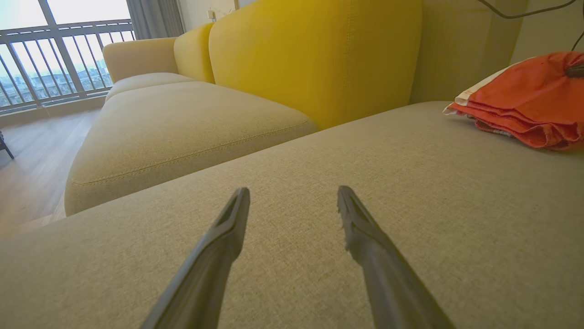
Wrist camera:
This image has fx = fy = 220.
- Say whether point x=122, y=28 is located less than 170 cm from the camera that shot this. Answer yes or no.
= no
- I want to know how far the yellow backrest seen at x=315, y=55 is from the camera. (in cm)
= 53.7
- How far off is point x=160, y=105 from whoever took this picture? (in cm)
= 70.9
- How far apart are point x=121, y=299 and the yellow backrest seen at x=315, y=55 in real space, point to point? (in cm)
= 54.8
